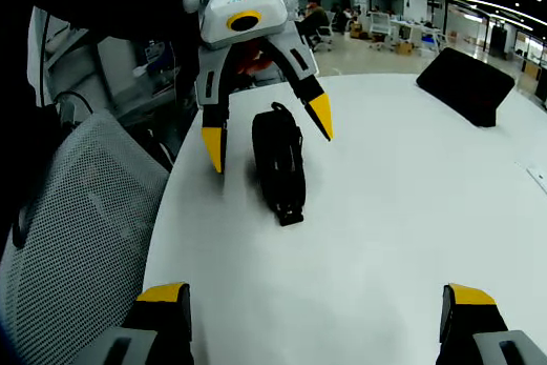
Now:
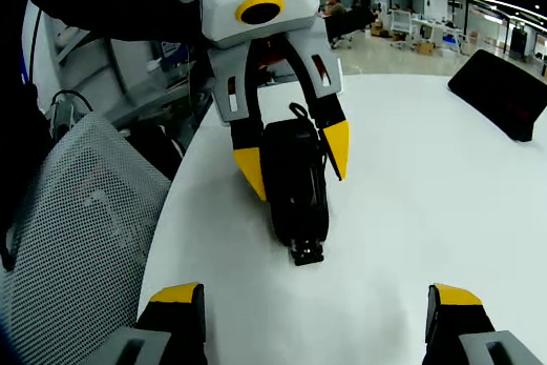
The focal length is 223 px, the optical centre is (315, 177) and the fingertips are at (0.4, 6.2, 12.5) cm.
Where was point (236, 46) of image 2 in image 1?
[223, 48]
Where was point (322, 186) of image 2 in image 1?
[299, 160]
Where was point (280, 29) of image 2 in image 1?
[259, 34]
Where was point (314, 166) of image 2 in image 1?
[292, 145]
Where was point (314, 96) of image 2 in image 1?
[297, 79]
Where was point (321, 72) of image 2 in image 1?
[300, 61]
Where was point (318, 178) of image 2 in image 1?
[296, 153]
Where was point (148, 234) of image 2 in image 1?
[148, 226]
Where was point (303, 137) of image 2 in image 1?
[284, 121]
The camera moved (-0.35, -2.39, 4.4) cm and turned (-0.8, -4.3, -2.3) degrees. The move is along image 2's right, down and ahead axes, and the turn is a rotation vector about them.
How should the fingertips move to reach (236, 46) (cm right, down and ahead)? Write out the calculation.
Match in image 1: (223, 48)
Lens distortion: too large to triangulate
Estimated depth ≈ 14.1 cm
Right of the camera ≈ -6.0 cm
Down from the camera ≈ -9.9 cm
From the fingertips = (right, down, depth) − fingertips = (-6.0, -9.9, 14.1) − (0.4, 6.2, 12.5) = (-6.4, -16.1, 1.6) cm
Would the fingertips close on that exact spot? no
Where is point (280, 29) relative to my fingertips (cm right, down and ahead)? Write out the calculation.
Match in image 1: (259, 34)
Lens distortion: too large to triangulate
Estimated depth ≈ 13.5 cm
Right of the camera ≈ -2.5 cm
Down from the camera ≈ -10.7 cm
From the fingertips = (right, down, depth) − fingertips = (-2.5, -10.7, 13.5) − (0.4, 6.2, 12.5) = (-2.9, -16.9, 1.0) cm
Would the fingertips close on that exact spot? no
